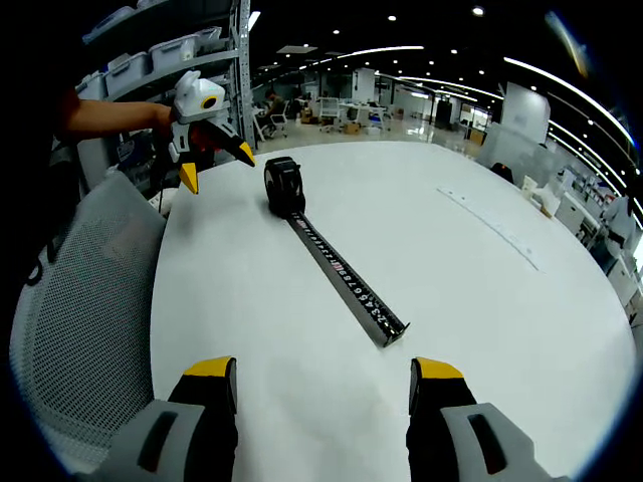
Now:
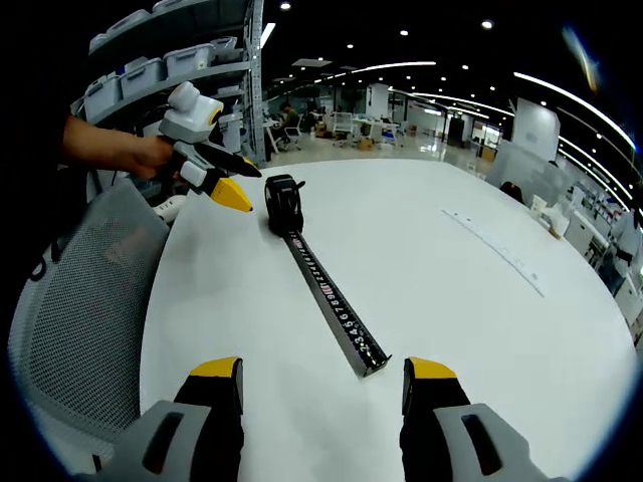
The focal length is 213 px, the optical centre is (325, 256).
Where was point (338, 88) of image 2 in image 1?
[323, 74]
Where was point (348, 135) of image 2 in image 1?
[334, 119]
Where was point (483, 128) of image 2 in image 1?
[471, 110]
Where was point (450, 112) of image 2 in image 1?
[438, 96]
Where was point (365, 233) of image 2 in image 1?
[366, 212]
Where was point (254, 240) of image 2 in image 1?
[256, 223]
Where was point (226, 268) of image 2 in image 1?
[231, 253]
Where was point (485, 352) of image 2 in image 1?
[491, 321]
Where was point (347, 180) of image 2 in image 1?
[342, 162]
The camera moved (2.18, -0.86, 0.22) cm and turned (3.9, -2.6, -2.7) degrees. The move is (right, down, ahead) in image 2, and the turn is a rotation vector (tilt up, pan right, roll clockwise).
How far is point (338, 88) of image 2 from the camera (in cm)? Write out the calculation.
In image 1: (323, 74)
Lens distortion: too large to triangulate
Depth by eye ≈ 470.1 cm
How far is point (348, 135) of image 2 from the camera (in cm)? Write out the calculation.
In image 1: (334, 119)
Lens distortion: too large to triangulate
Depth by eye ≈ 433.2 cm
